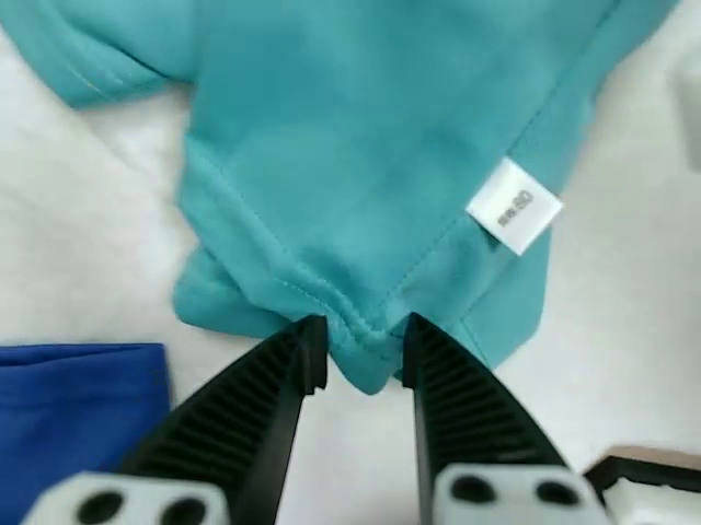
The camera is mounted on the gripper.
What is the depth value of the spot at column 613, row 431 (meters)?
0.177 m

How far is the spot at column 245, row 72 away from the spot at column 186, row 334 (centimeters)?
9.3 cm

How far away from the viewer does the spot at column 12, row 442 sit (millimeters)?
188 mm

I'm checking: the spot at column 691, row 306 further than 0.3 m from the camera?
No

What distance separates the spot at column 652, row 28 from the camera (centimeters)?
13.3 cm

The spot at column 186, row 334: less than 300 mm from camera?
Yes

